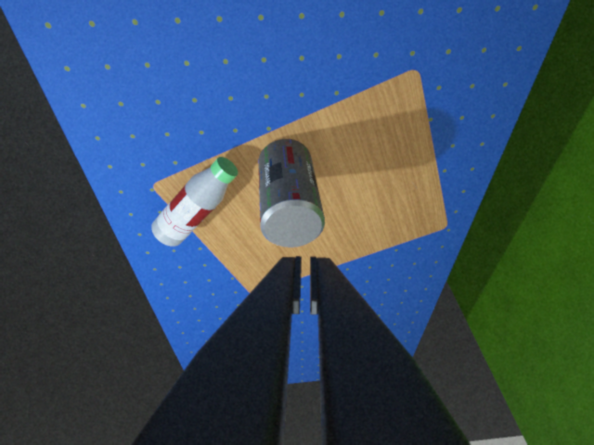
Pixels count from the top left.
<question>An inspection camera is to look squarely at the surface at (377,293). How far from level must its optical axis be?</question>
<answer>around 90 degrees</answer>
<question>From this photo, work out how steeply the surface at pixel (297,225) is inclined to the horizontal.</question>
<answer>around 0 degrees</answer>
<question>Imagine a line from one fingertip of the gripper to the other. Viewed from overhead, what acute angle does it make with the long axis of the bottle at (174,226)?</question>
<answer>around 47 degrees</answer>
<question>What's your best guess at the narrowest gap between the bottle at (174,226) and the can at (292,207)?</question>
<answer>around 24 mm</answer>
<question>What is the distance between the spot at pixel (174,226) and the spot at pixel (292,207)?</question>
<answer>around 184 mm</answer>
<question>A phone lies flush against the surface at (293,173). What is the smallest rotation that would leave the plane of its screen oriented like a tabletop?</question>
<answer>around 90 degrees</answer>
